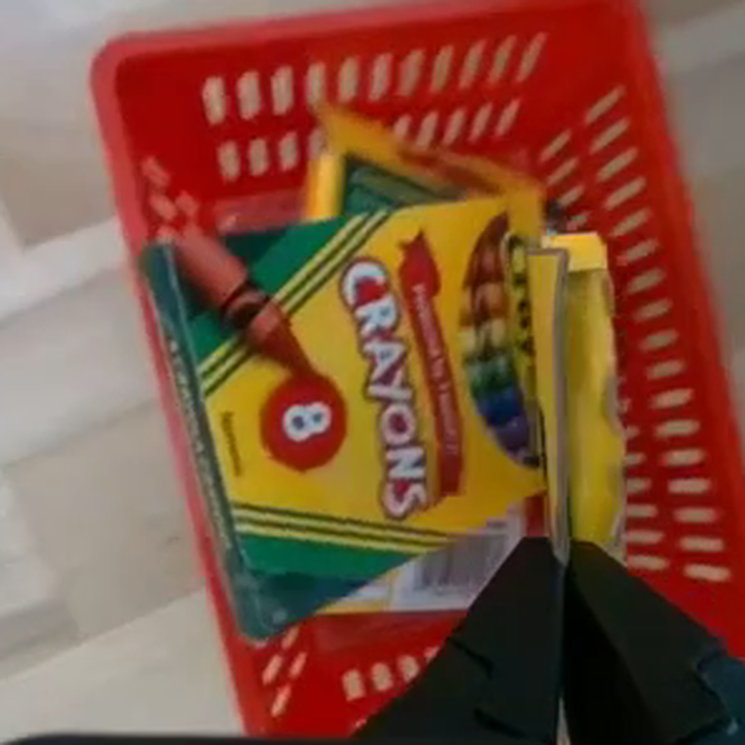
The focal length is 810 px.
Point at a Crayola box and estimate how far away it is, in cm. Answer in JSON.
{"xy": [369, 455], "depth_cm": 15.4}
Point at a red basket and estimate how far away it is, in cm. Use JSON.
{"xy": [507, 76], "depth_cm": 18.0}
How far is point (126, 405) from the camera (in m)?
0.201
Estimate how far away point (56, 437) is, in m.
0.197
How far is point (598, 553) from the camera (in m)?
0.101
